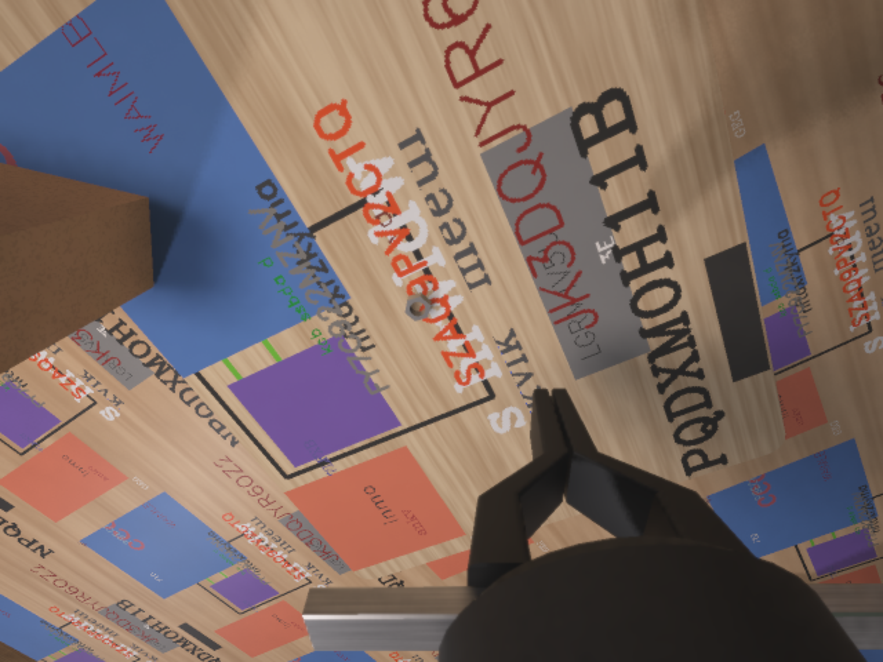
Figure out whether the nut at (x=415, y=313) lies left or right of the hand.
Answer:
The nut at (x=415, y=313)? left.
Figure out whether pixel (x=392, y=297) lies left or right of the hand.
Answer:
Pixel (x=392, y=297)? left.
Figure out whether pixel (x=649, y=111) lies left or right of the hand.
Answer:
Pixel (x=649, y=111)? right.
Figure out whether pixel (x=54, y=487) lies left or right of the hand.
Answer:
Pixel (x=54, y=487)? left.
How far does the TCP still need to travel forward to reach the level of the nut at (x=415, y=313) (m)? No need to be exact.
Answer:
Roughly 0.05 metres ahead of the tips.
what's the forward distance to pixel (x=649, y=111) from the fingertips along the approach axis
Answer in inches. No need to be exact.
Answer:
That'd be 2 inches.
